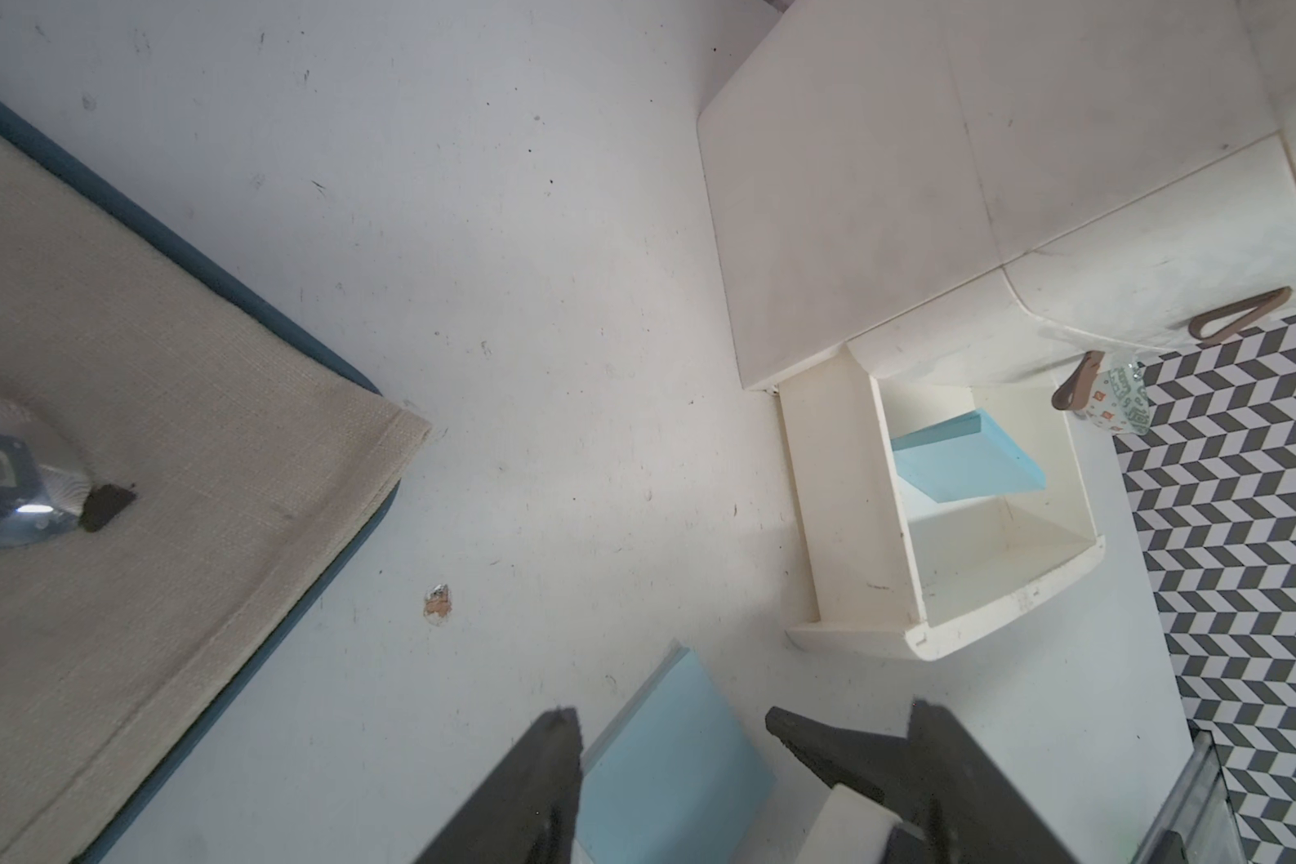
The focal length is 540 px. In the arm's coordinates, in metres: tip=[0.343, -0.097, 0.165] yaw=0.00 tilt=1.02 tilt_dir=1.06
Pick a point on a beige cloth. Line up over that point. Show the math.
Beige cloth: at (103, 394)
Going straight down, the gripper lands at: (477, 677)
Gap right in the picture ≈ -0.116 m
Gap up in the picture ≈ 0.074 m
Picture right, in the arm's axes = (cos(yaw), sin(yaw)) = (cos(0.00), sin(0.00)) = (1.000, 0.000)
Picture up, in the arm's axes = (-sin(yaw), cos(yaw)) = (0.000, 1.000)
Move = gap right × picture right + gap up × picture up = -0.116 × (1.000, 0.000) + 0.074 × (0.000, 1.000) = (-0.116, 0.074) m
Target = tip + move = (0.343, -0.097) + (-0.116, 0.074) = (0.227, -0.023) m
Length of the move = √((-0.116)² + 0.074²) = 0.138 m
Lined up before moving (within 0.02 m)? 0.138 ≥ 0.02, so no
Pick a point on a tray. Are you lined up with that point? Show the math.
Tray: at (145, 216)
Going straight down, the gripper lands at: (477, 677)
Gap right in the picture ≈ -0.122 m
Gap up in the picture ≈ 0.128 m
Picture right, in the arm's axes = (cos(yaw), sin(yaw)) = (cos(0.00), sin(0.00)) = (1.000, 0.000)
Picture up, in the arm's axes = (-sin(yaw), cos(yaw)) = (0.000, 1.000)
Move = gap right × picture right + gap up × picture up = -0.122 × (1.000, 0.000) + 0.128 × (0.000, 1.000) = (-0.122, 0.128) m
Target = tip + move = (0.343, -0.097) + (-0.122, 0.128) = (0.221, 0.031) m
Length of the move = √((-0.122)² + 0.128²) = 0.177 m
Lined up (within 0.02 m)? 0.177 ≥ 0.02, so no
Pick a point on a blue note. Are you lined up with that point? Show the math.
Blue note: at (968, 462)
Going straight down, the gripper lands at: (477, 677)
Gap right in the picture ≈ 0.255 m
Gap up in the picture ≈ 0.108 m
Picture right, in the arm's axes = (cos(yaw), sin(yaw)) = (cos(0.00), sin(0.00)) = (1.000, 0.000)
Picture up, in the arm's axes = (-sin(yaw), cos(yaw)) = (0.000, 1.000)
Move = gap right × picture right + gap up × picture up = 0.255 × (1.000, 0.000) + 0.108 × (0.000, 1.000) = (0.255, 0.108) m
Target = tip + move = (0.343, -0.097) + (0.255, 0.108) = (0.598, 0.011) m
Length of the move = √(0.255² + 0.108²) = 0.277 m
Lined up (within 0.02 m)? 0.277 ≥ 0.02, so no
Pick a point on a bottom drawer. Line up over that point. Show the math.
Bottom drawer: at (850, 505)
Going straight down, the gripper lands at: (477, 677)
Gap right in the picture ≈ 0.159 m
Gap up in the picture ≈ 0.073 m
Picture right, in the arm's axes = (cos(yaw), sin(yaw)) = (cos(0.00), sin(0.00)) = (1.000, 0.000)
Picture up, in the arm's axes = (-sin(yaw), cos(yaw)) = (0.000, 1.000)
Move = gap right × picture right + gap up × picture up = 0.159 × (1.000, 0.000) + 0.073 × (0.000, 1.000) = (0.159, 0.073) m
Target = tip + move = (0.343, -0.097) + (0.159, 0.073) = (0.502, -0.024) m
Length of the move = √(0.159² + 0.073²) = 0.175 m
Lined up before moving (within 0.02 m)? 0.175 ≥ 0.02, so no
